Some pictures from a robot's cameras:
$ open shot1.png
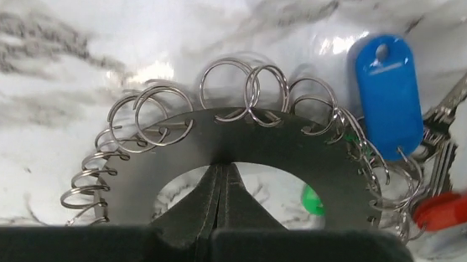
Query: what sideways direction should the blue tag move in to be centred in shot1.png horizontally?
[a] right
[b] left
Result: [b] left
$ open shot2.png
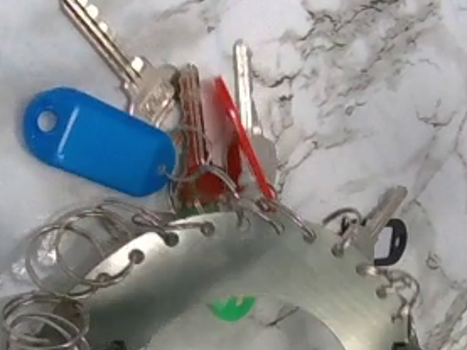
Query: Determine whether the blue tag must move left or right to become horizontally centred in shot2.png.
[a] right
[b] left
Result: [a] right
